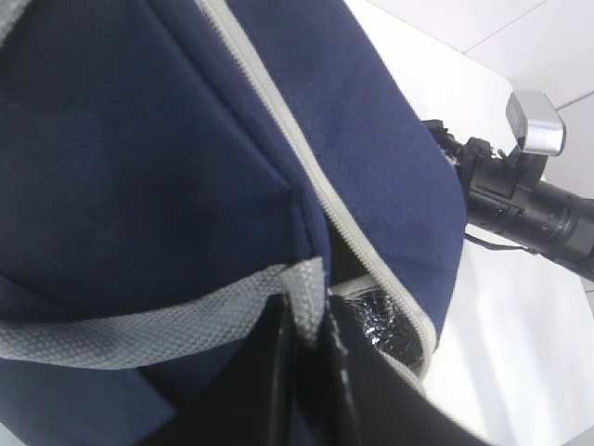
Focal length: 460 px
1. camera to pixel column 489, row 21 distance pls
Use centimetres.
About 71.2 centimetres.
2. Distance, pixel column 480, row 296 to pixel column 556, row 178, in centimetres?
About 44.8 centimetres.
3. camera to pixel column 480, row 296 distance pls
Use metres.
About 0.567 metres.
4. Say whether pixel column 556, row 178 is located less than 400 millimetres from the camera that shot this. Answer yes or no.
No.
